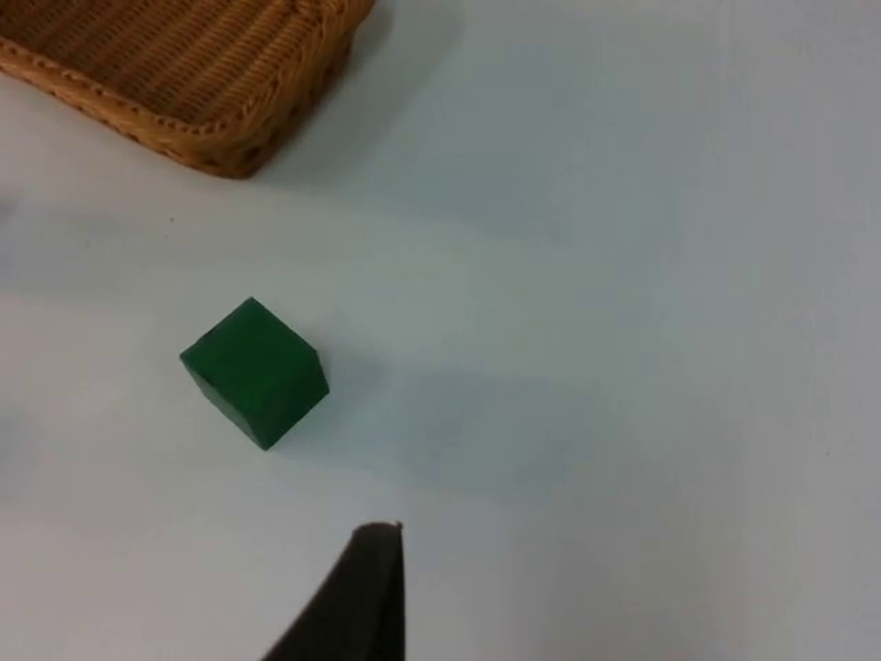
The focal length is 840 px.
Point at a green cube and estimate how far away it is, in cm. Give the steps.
Pixel: (255, 372)
Edge pixels: (214, 326), (304, 416)
Size in the image = sqrt((304 - 214)**2 + (416 - 326)**2) = 127 px
True size ~ 6.7 cm
Distance from the camera = focal length * true size / size in the image = 840 * 6.7 / 127 = 44.3 cm
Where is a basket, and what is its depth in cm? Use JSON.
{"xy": [167, 131], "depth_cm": 47.6}
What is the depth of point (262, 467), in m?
0.447
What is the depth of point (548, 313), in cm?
48.7
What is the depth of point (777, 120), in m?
0.550
